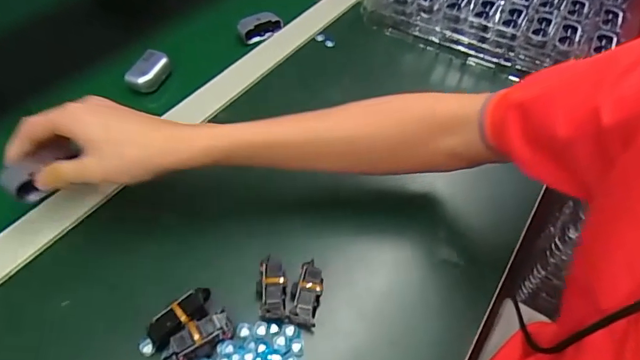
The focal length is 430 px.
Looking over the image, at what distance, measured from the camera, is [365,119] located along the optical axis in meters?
0.359

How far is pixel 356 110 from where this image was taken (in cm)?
36.4

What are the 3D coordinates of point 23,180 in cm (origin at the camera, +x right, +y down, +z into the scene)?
(-23.6, 0.1, 35.2)

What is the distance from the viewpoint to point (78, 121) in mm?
342

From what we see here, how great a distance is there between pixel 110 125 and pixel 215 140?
3.19 inches

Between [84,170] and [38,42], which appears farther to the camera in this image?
[38,42]

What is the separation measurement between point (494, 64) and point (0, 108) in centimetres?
76.2

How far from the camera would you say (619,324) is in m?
0.245

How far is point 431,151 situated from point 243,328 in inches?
8.42

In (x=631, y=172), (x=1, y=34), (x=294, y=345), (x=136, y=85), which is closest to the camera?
(x=631, y=172)

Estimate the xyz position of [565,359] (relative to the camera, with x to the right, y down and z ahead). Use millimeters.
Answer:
(184, 135, 309)

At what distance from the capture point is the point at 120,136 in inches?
13.34

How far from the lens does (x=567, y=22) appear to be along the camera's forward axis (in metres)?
0.550

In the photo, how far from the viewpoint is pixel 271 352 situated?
0.328 metres

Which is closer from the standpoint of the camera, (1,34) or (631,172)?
(631,172)

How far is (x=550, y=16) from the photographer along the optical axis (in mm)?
559

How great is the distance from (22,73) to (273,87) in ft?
1.527

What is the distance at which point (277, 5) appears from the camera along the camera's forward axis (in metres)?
0.766

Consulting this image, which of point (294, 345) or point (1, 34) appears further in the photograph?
point (1, 34)

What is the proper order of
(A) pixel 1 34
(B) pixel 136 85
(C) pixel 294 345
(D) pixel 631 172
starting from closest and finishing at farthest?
(D) pixel 631 172 → (C) pixel 294 345 → (B) pixel 136 85 → (A) pixel 1 34

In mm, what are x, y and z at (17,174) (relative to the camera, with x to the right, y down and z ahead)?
(-242, -4, 354)

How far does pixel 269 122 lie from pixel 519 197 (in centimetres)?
34.6

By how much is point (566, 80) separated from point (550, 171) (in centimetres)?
6.1
